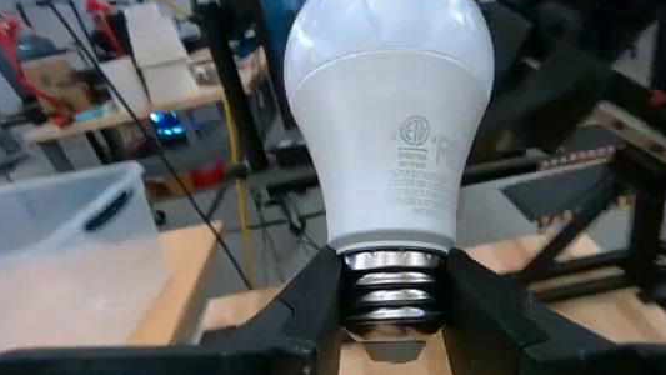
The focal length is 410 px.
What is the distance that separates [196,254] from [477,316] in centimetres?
99.0

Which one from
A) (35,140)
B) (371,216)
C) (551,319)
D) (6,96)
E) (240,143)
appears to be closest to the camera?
(551,319)

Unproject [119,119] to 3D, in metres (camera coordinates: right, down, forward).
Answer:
(-1.067, -0.340, 2.101)

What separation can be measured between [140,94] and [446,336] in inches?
91.90

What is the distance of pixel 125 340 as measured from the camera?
0.768m

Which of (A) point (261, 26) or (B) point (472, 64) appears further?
(A) point (261, 26)

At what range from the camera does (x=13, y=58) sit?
2107mm

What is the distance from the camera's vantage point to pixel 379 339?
8.9 cm

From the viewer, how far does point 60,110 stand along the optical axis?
2198 mm

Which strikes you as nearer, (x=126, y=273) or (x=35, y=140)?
(x=126, y=273)

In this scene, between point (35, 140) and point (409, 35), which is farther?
point (35, 140)

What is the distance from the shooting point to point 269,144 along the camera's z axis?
1057mm

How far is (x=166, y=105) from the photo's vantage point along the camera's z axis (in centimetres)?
212.4

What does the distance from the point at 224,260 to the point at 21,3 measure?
387.1 cm

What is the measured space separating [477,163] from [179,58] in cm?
171.8

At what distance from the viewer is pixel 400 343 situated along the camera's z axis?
0.293ft

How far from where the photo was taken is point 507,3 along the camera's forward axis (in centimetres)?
19.6

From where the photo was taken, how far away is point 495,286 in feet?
0.256

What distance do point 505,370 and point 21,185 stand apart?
103.8 cm

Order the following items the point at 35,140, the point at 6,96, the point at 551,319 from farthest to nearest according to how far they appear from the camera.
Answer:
1. the point at 6,96
2. the point at 35,140
3. the point at 551,319

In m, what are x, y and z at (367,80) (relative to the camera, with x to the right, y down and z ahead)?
(0.008, -0.024, 0.093)

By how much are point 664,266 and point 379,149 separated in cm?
74.8

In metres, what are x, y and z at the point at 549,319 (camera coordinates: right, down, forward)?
(0.036, 0.022, 0.065)
